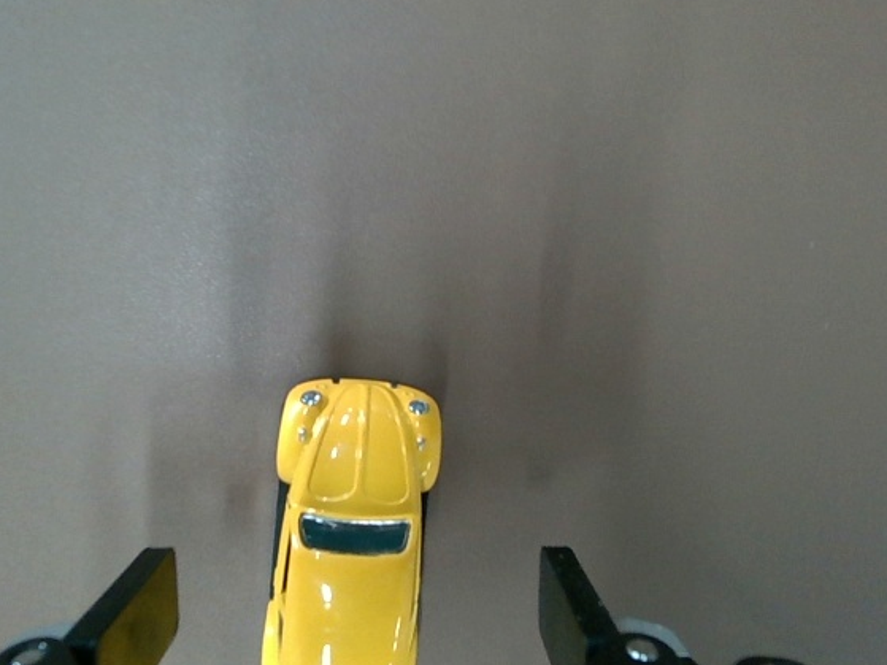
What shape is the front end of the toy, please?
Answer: Rounded, with bulging curved fenders
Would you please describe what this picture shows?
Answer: A shiny yellow toy car lies on a plain grey surface, partly cut off by the bottom edge of the photo, with a dark gripper finger on either side of it.
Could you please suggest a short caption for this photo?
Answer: Toy car between gripper fingers
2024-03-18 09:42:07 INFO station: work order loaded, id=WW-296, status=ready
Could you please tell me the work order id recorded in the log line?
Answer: The work order id is WW-296.
